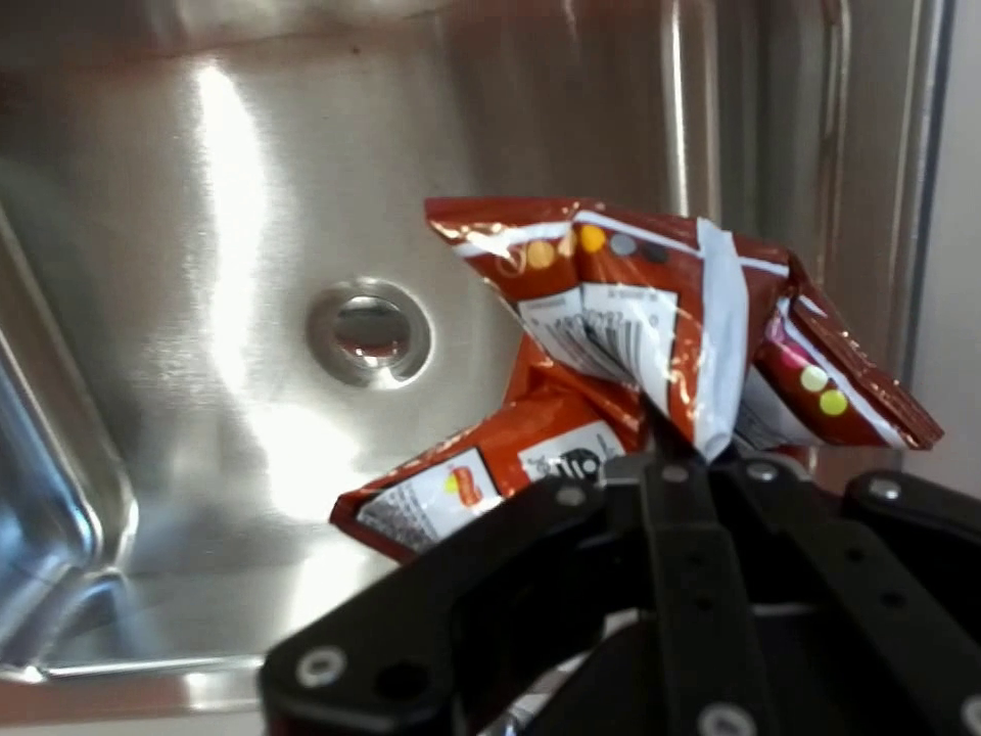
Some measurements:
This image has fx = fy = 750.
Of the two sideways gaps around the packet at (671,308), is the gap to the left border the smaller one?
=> no
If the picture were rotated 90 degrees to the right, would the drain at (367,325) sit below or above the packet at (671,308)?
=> above
